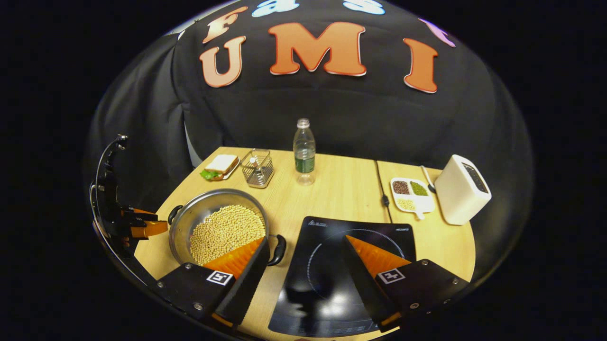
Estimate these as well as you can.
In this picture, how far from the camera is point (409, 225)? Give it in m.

0.326 metres.

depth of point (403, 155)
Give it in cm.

56.2 centimetres.

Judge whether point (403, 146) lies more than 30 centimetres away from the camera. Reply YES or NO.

YES.

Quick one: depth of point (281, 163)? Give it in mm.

614 millimetres.

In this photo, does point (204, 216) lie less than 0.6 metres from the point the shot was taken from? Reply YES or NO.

YES.

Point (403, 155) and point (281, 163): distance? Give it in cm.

53.6 centimetres.

